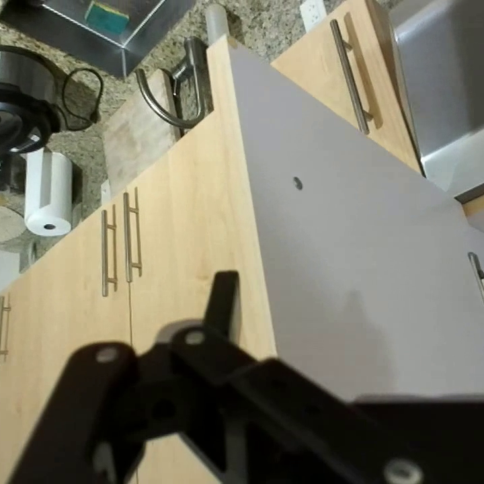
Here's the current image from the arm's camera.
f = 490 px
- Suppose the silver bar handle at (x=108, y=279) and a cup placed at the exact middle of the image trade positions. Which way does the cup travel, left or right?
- Left.
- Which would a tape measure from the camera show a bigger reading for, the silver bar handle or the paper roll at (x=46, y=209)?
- The paper roll.
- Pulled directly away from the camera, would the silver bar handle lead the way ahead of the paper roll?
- No.
